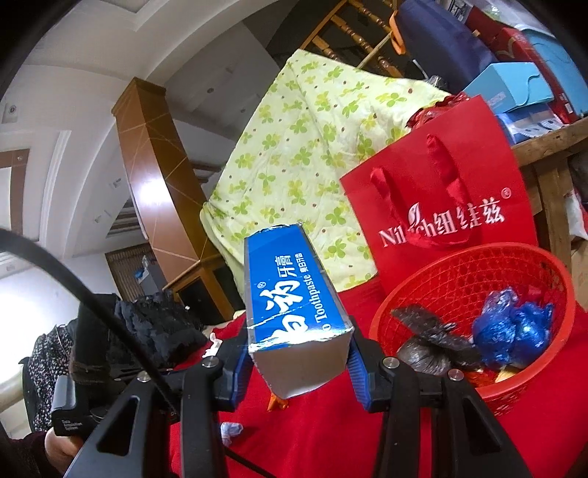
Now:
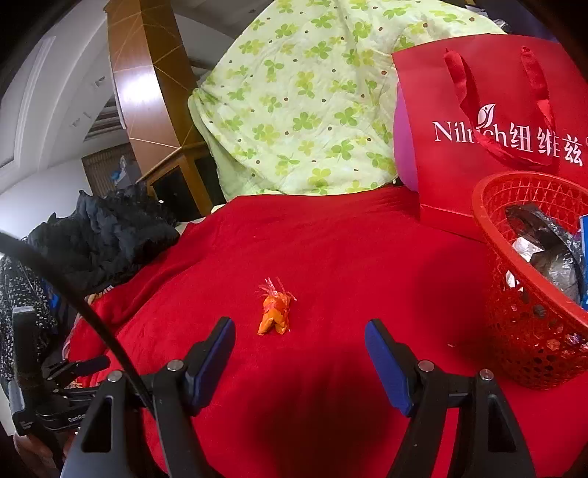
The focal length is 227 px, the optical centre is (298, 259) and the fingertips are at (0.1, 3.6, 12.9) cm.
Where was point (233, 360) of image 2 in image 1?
[250, 428]
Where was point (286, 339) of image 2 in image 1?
[287, 413]
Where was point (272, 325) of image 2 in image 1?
[276, 404]
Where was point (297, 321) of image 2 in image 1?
[294, 401]
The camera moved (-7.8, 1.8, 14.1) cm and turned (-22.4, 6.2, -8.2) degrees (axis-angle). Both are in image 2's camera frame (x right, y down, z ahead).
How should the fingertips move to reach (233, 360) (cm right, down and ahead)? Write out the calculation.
Same point in image 1: (250, 428)
Lens distortion: too large to triangulate
Depth ≈ 27.1 cm
Right of the camera ≈ -8.5 cm
Down from the camera ≈ 13.4 cm
Offset = (right, down, depth) − fingertips = (-8.5, 13.4, 27.1) − (0.1, 3.6, 12.9) = (-8.6, 9.8, 14.2) cm
If I closed now, would that point be between the fingertips? no
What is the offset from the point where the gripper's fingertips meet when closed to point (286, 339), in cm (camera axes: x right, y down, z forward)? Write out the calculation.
Same point in image 1: (287, 413)
Lens distortion: too large to triangulate
Depth ≈ 27.8 cm
Right of the camera ≈ -1.4 cm
Down from the camera ≈ 10.3 cm
Offset = (right, down, depth) − fingertips = (-1.4, 10.3, 27.8) − (0.1, 3.6, 12.9) = (-1.5, 6.7, 14.9) cm
If I closed now, would that point be between the fingertips? no
